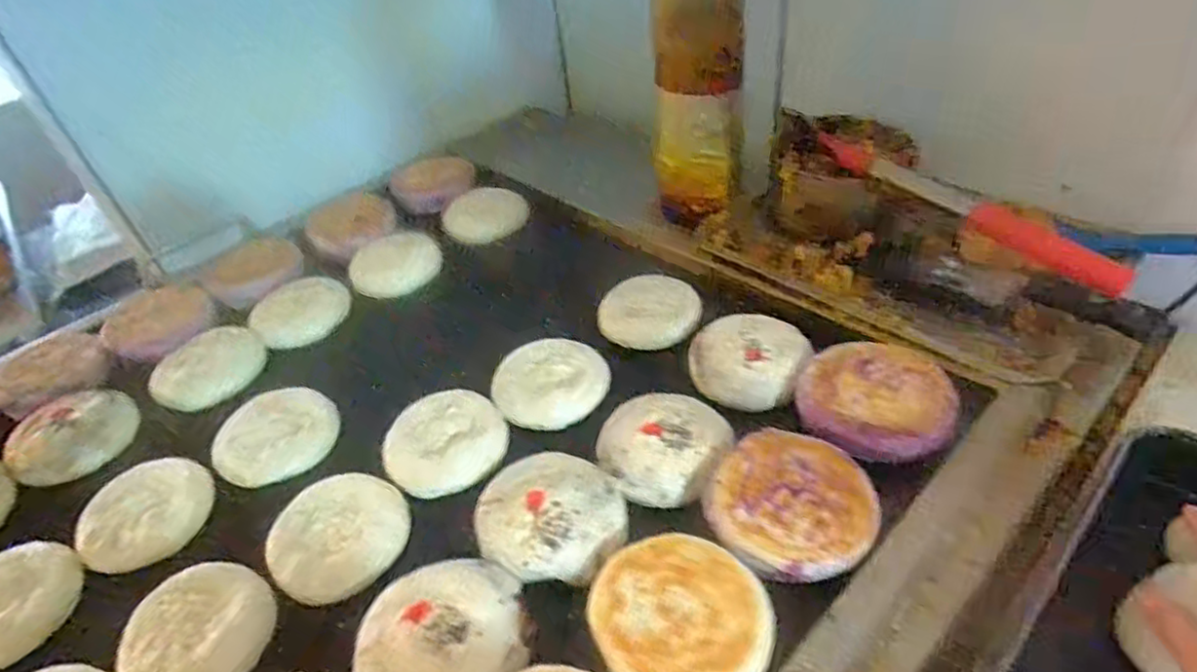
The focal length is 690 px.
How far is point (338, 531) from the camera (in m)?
0.492
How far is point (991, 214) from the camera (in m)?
0.629
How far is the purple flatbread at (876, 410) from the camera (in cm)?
51.6
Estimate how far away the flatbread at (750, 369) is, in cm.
56.8
